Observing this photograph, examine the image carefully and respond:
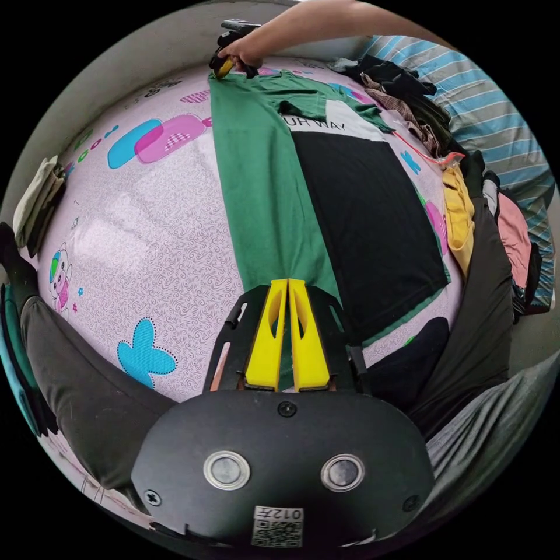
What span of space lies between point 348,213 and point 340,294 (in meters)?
0.107

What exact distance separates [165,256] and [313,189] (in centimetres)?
19.6

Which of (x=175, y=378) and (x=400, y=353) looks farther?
(x=400, y=353)

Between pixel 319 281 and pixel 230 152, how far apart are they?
20.3 centimetres

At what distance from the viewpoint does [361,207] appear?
201 mm

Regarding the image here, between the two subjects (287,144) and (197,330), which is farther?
(287,144)

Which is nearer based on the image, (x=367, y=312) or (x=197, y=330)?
(x=197, y=330)

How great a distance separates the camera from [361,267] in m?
0.191

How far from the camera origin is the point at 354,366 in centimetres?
6.6

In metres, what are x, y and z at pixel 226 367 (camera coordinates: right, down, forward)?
(-0.024, 0.037, 0.065)

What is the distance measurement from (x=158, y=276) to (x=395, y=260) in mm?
308

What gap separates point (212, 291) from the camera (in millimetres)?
162

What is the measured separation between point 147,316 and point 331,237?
233 mm

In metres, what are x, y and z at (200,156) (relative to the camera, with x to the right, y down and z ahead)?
(-0.111, -0.176, 0.168)

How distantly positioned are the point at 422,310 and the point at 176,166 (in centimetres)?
43.4

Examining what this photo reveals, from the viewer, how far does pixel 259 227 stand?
6.64 inches

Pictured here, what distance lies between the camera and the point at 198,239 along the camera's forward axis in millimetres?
163

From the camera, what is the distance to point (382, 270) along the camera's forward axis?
19.7 centimetres

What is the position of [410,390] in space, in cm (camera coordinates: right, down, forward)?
(18.8, 15.5, 16.2)

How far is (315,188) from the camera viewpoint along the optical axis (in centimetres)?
18.9

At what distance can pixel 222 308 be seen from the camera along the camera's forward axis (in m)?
0.162
